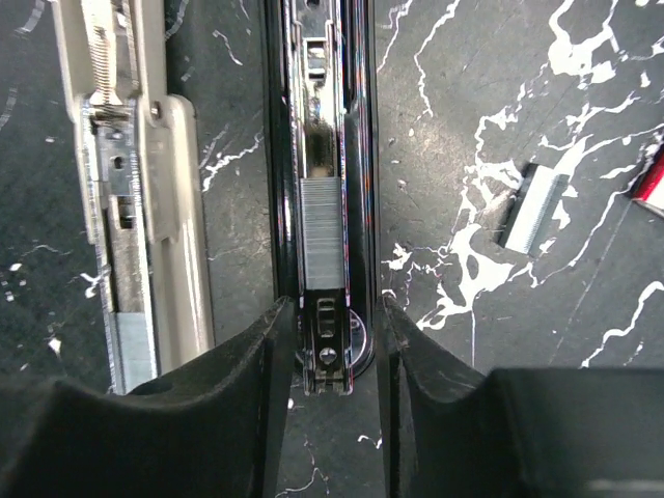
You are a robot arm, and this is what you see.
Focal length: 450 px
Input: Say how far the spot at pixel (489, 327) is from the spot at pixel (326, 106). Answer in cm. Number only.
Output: 10.7
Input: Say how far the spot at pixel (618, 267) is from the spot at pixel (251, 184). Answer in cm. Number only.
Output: 14.4
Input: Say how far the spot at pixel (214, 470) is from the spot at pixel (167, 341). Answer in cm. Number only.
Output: 9.9
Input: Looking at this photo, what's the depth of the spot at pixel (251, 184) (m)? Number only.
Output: 0.168
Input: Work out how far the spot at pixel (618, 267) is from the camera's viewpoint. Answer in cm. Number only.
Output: 16.8
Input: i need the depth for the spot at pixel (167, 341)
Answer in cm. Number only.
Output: 16.0
